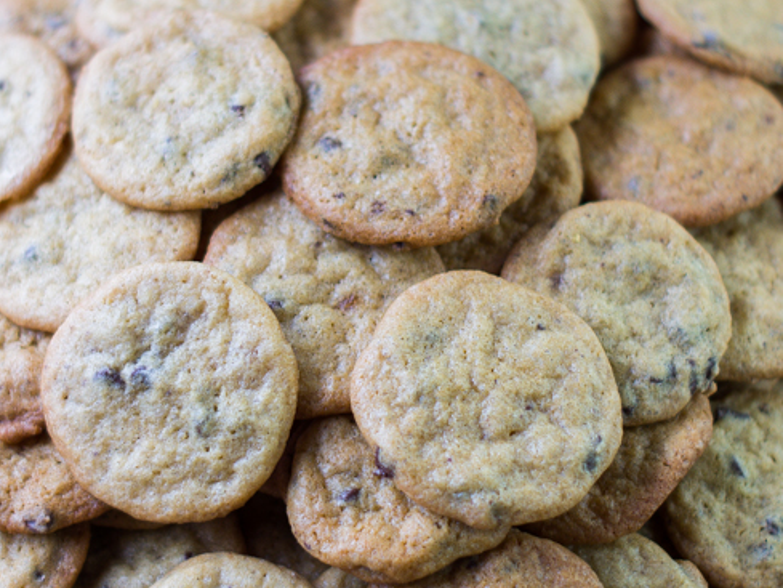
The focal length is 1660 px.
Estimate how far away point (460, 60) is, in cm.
41.5
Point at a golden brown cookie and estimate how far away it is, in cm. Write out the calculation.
Position in the image: (485, 399)
Edge pixels: (373, 335), (604, 467)
Apparent span = √((604 - 373)² + (467 - 335)²) = 266 px
Real span ≈ 6.0 cm
Distance = focal length × real span / apparent span = 1660 × 6.0 / 266 = 37.4 cm
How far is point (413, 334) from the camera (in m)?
0.380
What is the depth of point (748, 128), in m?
0.427
